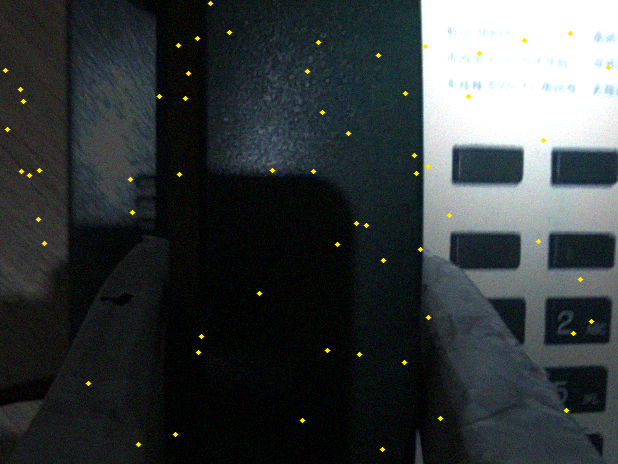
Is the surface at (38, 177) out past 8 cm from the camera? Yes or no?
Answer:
Yes
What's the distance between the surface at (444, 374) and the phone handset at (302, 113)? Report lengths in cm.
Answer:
4.5 cm
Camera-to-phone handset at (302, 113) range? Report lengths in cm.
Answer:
11.8 cm
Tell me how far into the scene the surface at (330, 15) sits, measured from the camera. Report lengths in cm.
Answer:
12.0 cm
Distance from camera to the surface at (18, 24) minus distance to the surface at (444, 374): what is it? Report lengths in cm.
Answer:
7.5 cm
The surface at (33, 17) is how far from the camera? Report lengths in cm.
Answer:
18.3 cm
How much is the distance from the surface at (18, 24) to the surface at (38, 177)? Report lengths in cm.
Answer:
3.8 cm
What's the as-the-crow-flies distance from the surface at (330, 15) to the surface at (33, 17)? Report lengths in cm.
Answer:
9.9 cm
